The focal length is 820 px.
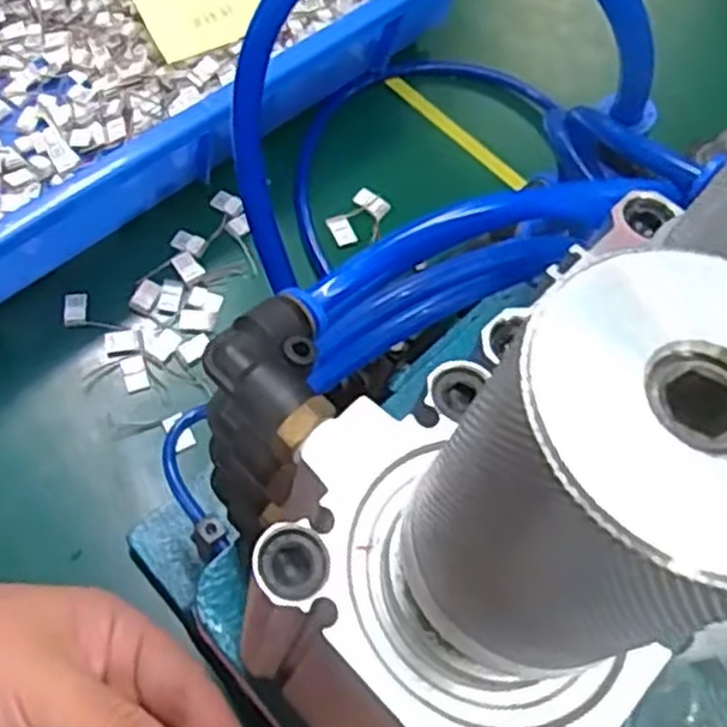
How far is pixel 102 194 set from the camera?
15.57 inches

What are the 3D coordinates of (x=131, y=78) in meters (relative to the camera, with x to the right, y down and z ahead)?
(-0.146, -0.179, 0.477)

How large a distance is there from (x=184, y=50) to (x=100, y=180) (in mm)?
127

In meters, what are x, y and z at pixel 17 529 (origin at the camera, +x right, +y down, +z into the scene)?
(-0.168, 0.079, 0.385)

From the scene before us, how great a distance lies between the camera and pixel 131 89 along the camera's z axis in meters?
0.475

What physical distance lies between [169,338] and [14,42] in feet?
0.798

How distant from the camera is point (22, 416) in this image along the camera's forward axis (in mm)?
407

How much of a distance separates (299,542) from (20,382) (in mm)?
330

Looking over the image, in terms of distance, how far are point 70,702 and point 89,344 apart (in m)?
0.206

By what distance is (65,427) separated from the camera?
0.408 m

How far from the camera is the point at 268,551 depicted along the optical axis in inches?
5.16

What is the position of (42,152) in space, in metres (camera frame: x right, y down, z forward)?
(-0.197, -0.129, 0.463)

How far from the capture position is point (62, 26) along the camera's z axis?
19.63 inches

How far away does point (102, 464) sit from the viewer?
0.404 meters

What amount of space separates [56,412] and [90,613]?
0.454 feet

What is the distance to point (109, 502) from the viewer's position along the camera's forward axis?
1.299 feet

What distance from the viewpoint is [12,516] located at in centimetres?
38.7
